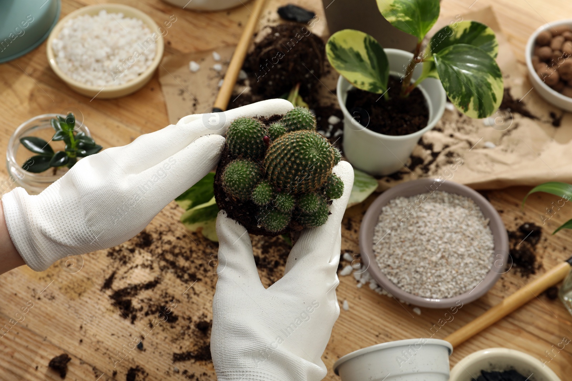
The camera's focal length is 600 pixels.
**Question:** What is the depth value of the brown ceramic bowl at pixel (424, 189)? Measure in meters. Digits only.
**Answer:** 0.588

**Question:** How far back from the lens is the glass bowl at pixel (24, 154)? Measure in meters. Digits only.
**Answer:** 0.580

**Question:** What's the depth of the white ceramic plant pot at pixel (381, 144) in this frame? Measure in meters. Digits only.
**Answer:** 0.557

